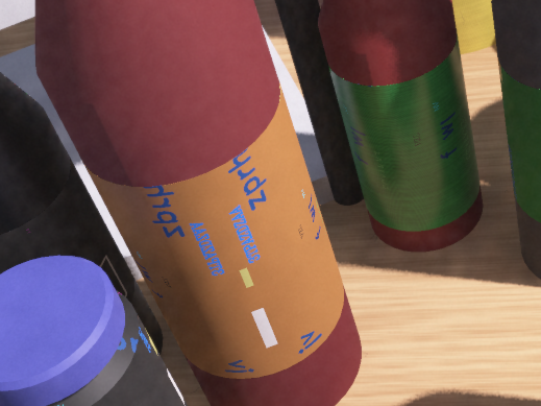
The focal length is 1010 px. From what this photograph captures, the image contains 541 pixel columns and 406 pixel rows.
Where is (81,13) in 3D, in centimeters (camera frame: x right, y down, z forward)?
(-5.6, -5.7, 30.8)

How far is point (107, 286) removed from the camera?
34.6 centimetres

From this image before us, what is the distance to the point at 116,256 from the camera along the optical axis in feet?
1.480

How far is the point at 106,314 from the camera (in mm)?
337

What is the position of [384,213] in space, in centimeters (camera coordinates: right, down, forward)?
(5.4, 0.5, 48.3)

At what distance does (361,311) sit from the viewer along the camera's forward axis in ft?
1.558

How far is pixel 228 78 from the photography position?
32.4cm

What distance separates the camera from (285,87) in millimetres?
585

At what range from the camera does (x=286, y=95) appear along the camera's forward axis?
0.579m

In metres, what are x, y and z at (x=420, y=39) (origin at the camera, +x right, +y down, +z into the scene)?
(0.061, -0.066, 0.410)

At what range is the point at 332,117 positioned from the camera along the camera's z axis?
48.8 cm

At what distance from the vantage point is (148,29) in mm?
308
